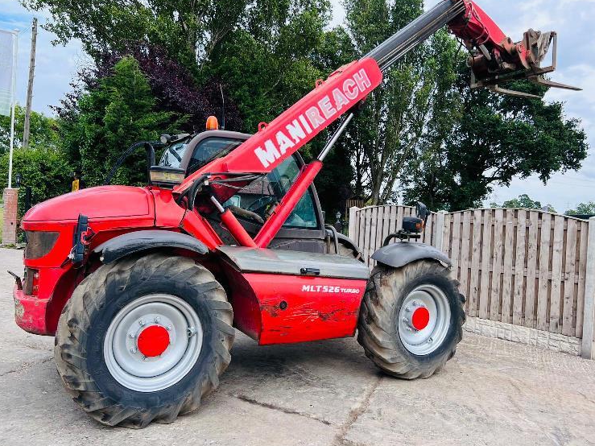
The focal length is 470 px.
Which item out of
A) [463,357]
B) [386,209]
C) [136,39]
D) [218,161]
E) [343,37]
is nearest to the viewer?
[218,161]

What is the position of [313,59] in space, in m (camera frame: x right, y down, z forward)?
(0.86, -8.73, 25.03)

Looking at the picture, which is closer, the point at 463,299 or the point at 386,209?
the point at 463,299

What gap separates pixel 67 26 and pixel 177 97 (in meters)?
8.58

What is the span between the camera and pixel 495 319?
6.37m

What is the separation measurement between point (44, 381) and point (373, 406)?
2635mm

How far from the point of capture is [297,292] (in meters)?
3.61

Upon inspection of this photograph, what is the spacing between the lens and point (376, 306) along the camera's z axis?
405 centimetres

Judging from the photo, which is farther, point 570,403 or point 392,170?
point 392,170

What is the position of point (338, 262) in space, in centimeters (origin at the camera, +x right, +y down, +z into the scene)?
(34, 33, 397)

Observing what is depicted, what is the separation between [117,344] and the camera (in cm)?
310

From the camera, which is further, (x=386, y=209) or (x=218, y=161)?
(x=386, y=209)

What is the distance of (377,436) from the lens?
305 cm

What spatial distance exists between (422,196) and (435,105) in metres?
5.62

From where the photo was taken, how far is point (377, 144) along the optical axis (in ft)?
82.5

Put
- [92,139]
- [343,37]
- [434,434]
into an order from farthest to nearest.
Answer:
[343,37], [92,139], [434,434]

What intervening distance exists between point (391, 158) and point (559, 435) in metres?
22.8

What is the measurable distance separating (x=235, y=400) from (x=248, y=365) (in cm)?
83

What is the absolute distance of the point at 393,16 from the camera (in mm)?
25137

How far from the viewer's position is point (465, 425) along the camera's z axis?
3.30 meters

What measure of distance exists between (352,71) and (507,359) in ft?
11.5

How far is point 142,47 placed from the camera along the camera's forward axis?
16.8m

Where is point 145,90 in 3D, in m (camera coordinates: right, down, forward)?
(-4.37, -3.80, 13.46)
